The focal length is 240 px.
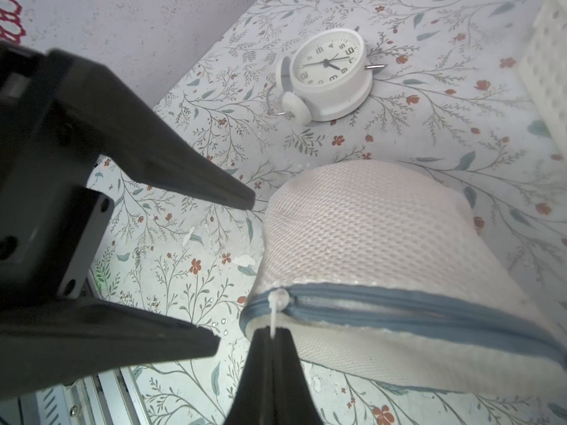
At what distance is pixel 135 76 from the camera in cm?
52.0

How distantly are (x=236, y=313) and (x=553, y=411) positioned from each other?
268mm

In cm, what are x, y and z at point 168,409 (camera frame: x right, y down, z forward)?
(-12.7, 20.1, 25.7)

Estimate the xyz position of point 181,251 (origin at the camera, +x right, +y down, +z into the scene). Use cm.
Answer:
(-14.7, 5.2, 33.2)

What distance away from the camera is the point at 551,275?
213mm

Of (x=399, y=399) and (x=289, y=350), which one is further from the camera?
(x=399, y=399)

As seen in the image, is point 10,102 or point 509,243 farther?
point 509,243

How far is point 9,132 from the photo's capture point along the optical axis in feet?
0.223

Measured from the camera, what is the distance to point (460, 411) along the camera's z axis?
196 millimetres

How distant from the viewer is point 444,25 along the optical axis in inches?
13.83

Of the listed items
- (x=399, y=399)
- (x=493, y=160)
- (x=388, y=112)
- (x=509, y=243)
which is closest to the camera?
(x=399, y=399)

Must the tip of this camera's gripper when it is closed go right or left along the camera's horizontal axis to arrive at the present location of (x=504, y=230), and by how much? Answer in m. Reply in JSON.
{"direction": "right", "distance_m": 0.212}

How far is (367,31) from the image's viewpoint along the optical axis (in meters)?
0.395

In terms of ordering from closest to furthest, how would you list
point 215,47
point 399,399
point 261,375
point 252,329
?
1. point 261,375
2. point 252,329
3. point 399,399
4. point 215,47

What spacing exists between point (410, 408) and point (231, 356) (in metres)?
0.171

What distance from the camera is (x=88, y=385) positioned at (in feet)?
0.967

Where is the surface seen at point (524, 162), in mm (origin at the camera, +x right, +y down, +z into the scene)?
(243, -48, 252)

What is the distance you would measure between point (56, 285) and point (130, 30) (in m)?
0.592

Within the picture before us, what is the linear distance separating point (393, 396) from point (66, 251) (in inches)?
10.00

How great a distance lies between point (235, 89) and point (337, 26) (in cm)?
20.8

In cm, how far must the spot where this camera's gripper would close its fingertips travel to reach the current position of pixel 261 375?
2.6

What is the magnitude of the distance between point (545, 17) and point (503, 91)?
0.217 feet

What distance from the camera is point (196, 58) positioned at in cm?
59.3

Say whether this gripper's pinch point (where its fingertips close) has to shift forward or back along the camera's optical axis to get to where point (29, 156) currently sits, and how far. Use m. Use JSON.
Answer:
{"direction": "back", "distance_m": 0.025}

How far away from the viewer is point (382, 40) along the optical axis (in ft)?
1.233

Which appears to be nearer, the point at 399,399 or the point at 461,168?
the point at 399,399

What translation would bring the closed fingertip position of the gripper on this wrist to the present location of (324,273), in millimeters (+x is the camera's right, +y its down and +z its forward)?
(21, -25, 4)
